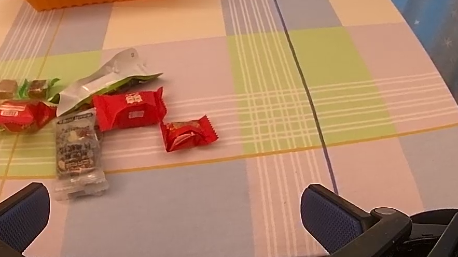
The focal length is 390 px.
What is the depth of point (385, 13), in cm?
45.8
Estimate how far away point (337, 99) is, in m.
0.363
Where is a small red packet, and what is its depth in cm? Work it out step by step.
Position in the image: (188, 133)
Edge pixels: (162, 138), (213, 128)
Size in the image = sqrt((213 - 162)^2 + (138 - 128)^2) = 52 px
True size ≈ 4.6 cm
Depth = focal length * true size / size in the image = 390 * 4.6 / 52 = 34.5 cm
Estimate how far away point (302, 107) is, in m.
0.361
